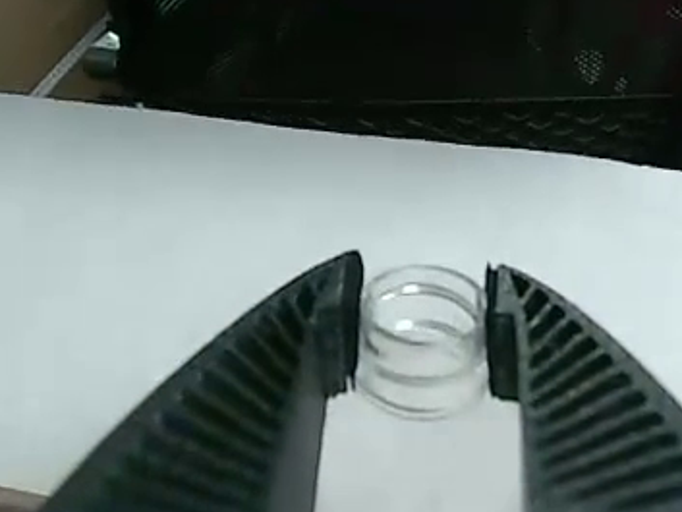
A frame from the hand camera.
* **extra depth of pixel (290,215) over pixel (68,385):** 2.7 inches
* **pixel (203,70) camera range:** 23.3 inches
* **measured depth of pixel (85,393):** 12.3 inches
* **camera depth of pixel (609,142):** 22.5 inches
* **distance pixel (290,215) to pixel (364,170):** 1.8 inches
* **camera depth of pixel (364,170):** 16.0 inches
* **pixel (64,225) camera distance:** 15.0 inches
